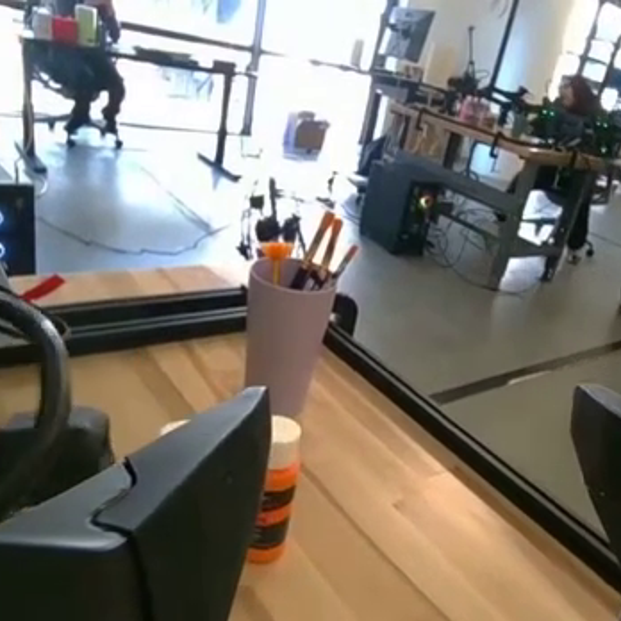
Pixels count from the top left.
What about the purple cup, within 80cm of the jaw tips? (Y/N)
Y.
